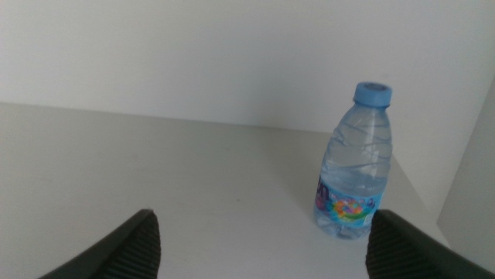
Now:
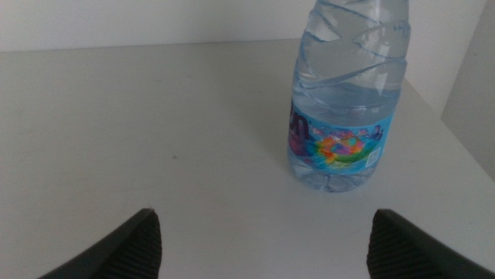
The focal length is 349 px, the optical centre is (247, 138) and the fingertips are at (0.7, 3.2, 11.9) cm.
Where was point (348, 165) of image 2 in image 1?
[352, 220]
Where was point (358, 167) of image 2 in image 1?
[358, 223]
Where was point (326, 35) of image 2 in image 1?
[343, 141]
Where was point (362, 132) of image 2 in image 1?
[361, 200]
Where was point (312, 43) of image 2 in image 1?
[334, 145]
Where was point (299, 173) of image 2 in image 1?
[320, 223]
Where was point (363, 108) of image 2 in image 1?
[363, 186]
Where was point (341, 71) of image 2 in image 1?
[351, 163]
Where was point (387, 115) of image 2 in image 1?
[378, 193]
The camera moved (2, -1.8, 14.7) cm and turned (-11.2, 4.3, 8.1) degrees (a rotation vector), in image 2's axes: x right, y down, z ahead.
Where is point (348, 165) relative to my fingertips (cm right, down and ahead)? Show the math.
Match in image 1: (352, 220)
Lens distortion: small
With the camera's turn undone = (352, 220) rotated by (11.2, -4.3, -8.1) degrees = (327, 137)
Parallax in y = 137 − 165 = -28 px
Pixels from centre = 137 − 138 = -1 px
Depth = (focal length × move down − pixels from centre × move ahead) / parallax = (349 × (-1.8) − (-1) × 14.7) / (-28) = (-628.2 − (-14.7)) / (-28) = -613.5 / (-28) = 21.9 cm
Right of the camera = (x − centre x) × depth / focal length = (348 − 247) × 21.9 / 349 = 6.3 cm
Down from the camera = (y − centre y) × depth / focal length = (165 − 138) × 21.9 / 349 = 1.7 cm
Offset = (right, down, depth) − fingertips = (6.3, 1.7, 21.9) − (0.7, 3.2, 11.9) = (5.6, -1.5, 10.0) cm
Would the fingertips close on that exact spot? no
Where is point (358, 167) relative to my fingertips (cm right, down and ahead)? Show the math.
Match in image 1: (358, 223)
Lens distortion: small
With the camera's turn undone = (358, 223) rotated by (11.2, -4.3, -8.1) degrees = (333, 139)
Parallax in y = 139 − 167 = -28 px
Pixels from centre = 139 − 138 = 1 px
Depth = (focal length × move down − pixels from centre × move ahead) / parallax = (349 × (-1.8) − 1 × 14.7) / (-28) = (-628.2 − 14.7) / (-28) = -642.9 / (-28) = 23.0 cm
Right of the camera = (x − centre x) × depth / focal length = (358 − 247) × 23.0 / 349 = 7.3 cm
Down from the camera = (y − centre y) × depth / focal length = (167 − 138) × 23.0 / 349 = 1.9 cm
Offset = (right, down, depth) − fingertips = (7.3, 1.9, 23.0) − (0.7, 3.2, 11.9) = (6.6, -1.3, 11.1) cm
Would the fingertips close on that exact spot? no
